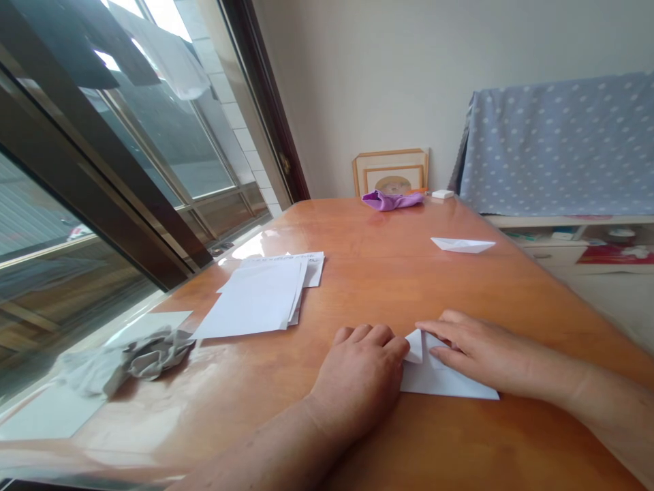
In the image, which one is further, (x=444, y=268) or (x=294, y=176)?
(x=294, y=176)

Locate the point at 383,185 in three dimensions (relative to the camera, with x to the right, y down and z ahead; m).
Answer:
(0.382, -0.534, 1.435)

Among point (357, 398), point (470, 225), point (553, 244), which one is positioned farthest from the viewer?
point (553, 244)

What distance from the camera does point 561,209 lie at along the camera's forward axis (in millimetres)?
1104

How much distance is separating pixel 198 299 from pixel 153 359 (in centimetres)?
18.5

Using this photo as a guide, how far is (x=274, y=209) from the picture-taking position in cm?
153.5

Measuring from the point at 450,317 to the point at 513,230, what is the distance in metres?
1.508

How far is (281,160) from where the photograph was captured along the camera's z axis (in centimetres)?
127.5

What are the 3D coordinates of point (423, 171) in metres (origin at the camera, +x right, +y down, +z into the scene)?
(0.624, -0.635, 1.349)

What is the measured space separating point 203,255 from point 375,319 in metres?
0.640

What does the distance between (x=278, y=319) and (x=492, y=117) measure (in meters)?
1.359

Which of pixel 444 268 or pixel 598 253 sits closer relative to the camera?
pixel 444 268

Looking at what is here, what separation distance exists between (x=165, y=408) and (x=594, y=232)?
2.229 m

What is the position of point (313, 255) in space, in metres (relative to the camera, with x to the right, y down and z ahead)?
(-0.031, 0.035, 0.574)

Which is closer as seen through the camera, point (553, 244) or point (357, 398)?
point (357, 398)

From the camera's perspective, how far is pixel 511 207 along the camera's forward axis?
116.1 cm

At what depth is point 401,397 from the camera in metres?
0.230

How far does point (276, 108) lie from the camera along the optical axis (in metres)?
1.148

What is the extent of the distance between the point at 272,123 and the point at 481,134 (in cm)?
101.7

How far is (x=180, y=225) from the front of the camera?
2.337 feet

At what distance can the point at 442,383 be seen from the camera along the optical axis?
22.3 cm

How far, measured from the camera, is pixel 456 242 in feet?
1.579

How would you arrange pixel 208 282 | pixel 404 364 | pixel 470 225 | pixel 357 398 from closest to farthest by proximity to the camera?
pixel 357 398 → pixel 404 364 → pixel 208 282 → pixel 470 225
